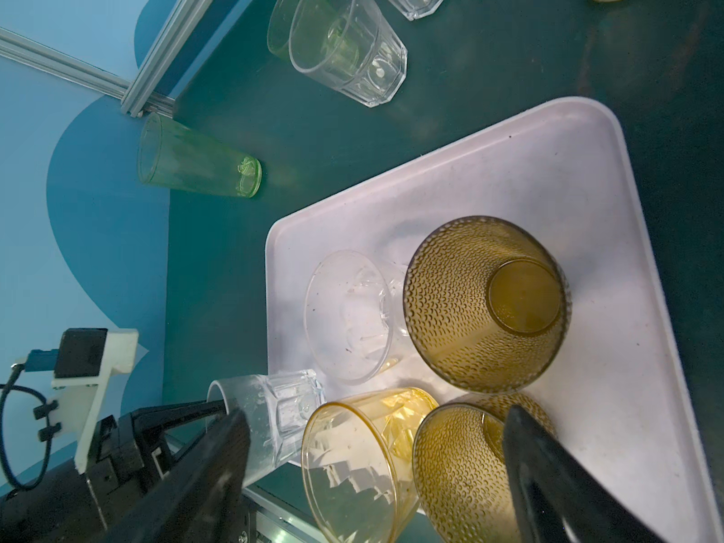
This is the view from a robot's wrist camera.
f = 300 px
| the point at (693, 331) or the point at (370, 466) nearer camera | the point at (693, 331) |
| the point at (232, 451) or the point at (10, 54) nearer camera | the point at (232, 451) |
| the point at (594, 32) or the point at (229, 226) nearer camera | the point at (594, 32) |
| depth of the point at (43, 73) | 22.7 inches |
| the point at (232, 451) distance from the point at (43, 73) | 33.7 inches |
